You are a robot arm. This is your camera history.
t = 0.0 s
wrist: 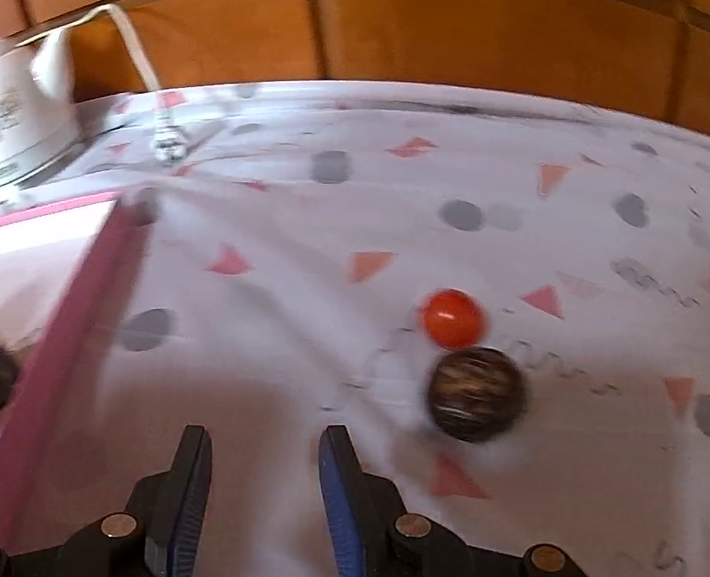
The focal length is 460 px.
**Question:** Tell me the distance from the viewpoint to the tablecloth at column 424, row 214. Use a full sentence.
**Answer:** The distance from the camera to the tablecloth at column 424, row 214 is 30.1 centimetres.

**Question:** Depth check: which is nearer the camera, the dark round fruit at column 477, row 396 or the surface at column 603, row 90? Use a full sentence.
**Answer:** Of the surface at column 603, row 90 and the dark round fruit at column 477, row 396, the one nearer the lens is the dark round fruit at column 477, row 396.

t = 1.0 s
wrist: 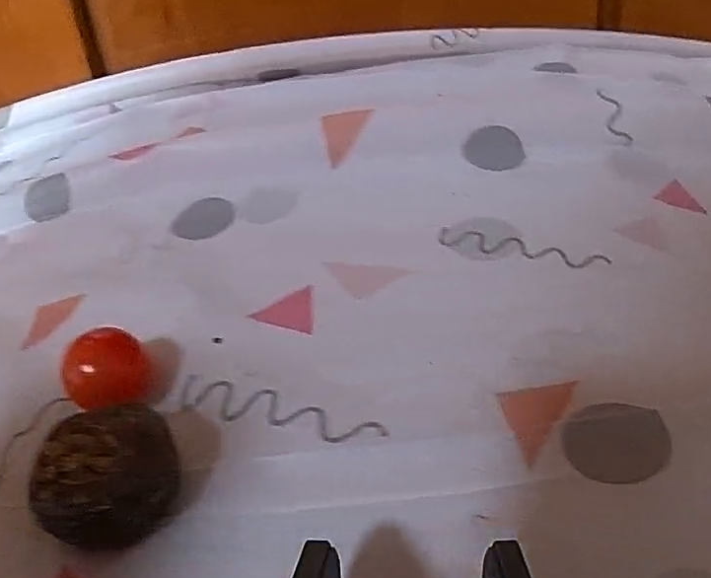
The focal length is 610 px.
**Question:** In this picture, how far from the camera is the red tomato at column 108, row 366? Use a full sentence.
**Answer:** From the lens, the red tomato at column 108, row 366 is about 17.7 centimetres away.

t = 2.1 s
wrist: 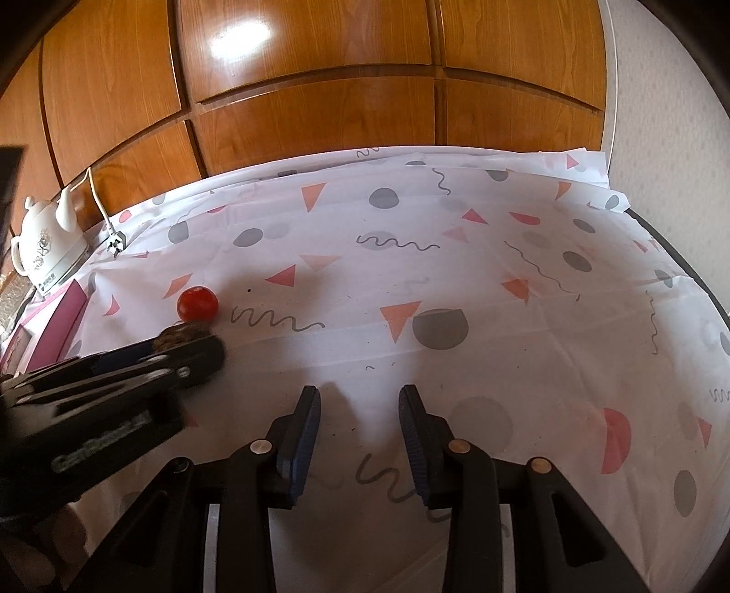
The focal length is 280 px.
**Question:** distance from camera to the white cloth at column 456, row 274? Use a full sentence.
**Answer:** The photo places the white cloth at column 456, row 274 at a depth of 18.4 centimetres.

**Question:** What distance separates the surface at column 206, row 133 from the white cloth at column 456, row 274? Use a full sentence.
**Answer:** Measured in 3D, the distance from the surface at column 206, row 133 to the white cloth at column 456, row 274 is 42.7 centimetres.

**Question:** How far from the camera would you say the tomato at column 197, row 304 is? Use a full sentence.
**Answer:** The tomato at column 197, row 304 lies at roughly 16.1 centimetres from the camera.

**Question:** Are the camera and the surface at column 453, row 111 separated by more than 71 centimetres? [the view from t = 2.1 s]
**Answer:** no

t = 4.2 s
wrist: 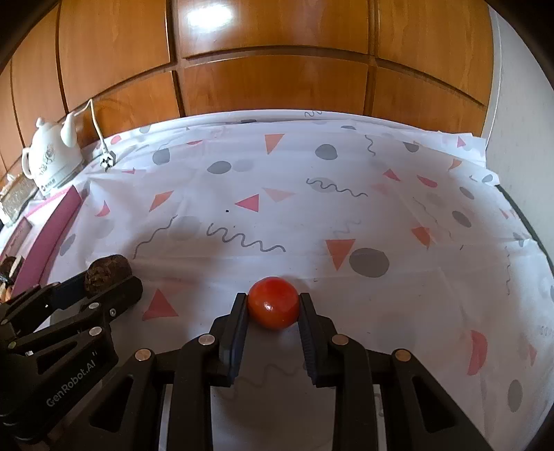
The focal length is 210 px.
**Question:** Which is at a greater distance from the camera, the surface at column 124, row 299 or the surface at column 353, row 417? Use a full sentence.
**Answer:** Of the pair the surface at column 124, row 299 and the surface at column 353, row 417, the one farther out is the surface at column 124, row 299.

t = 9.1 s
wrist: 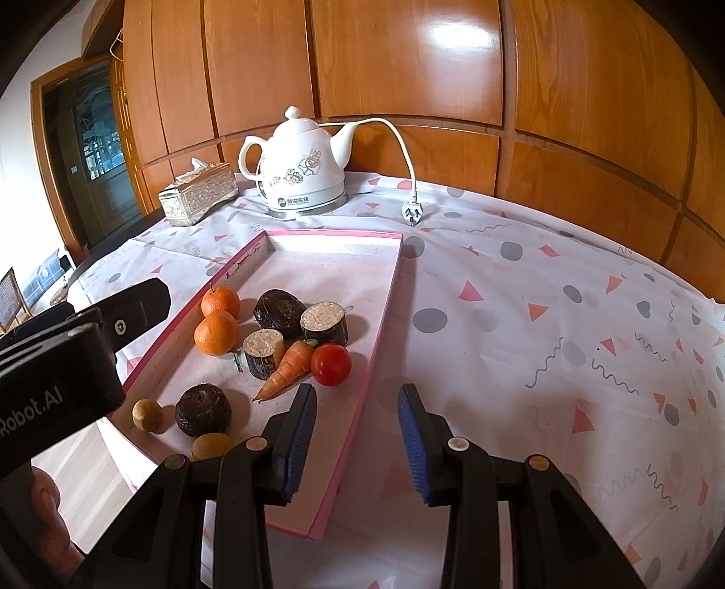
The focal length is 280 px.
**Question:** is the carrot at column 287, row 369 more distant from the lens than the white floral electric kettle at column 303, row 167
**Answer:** no

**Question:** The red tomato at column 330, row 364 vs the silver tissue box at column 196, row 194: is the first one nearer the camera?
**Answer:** yes

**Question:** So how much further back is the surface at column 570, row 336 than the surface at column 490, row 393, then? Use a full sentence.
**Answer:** The range offset of the surface at column 570, row 336 beyond the surface at column 490, row 393 is 3.6 centimetres.

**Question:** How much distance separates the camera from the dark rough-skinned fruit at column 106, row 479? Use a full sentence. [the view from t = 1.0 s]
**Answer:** From where the picture was taken, the dark rough-skinned fruit at column 106, row 479 is about 13.4 centimetres away.

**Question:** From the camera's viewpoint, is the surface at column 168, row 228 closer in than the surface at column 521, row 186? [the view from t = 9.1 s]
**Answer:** no

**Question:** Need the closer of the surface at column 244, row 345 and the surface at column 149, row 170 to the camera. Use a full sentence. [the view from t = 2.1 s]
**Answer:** The nearer to the camera, of the surface at column 244, row 345 and the surface at column 149, row 170, is the surface at column 244, row 345.

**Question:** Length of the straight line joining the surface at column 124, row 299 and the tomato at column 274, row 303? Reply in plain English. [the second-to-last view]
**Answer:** Straight-line distance, the surface at column 124, row 299 to the tomato at column 274, row 303: 9.5 centimetres.

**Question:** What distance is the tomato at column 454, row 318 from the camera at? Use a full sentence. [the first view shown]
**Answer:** The range from the camera to the tomato at column 454, row 318 is 20.9 centimetres.

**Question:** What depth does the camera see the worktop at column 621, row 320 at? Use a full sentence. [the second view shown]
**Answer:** The camera is separated from the worktop at column 621, row 320 by 19.1 centimetres.

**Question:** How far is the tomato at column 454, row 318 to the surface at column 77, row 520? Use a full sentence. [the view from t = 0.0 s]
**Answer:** The tomato at column 454, row 318 and the surface at column 77, row 520 sit about 18.5 centimetres from each other.

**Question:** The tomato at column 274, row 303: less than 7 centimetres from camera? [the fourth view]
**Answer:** no

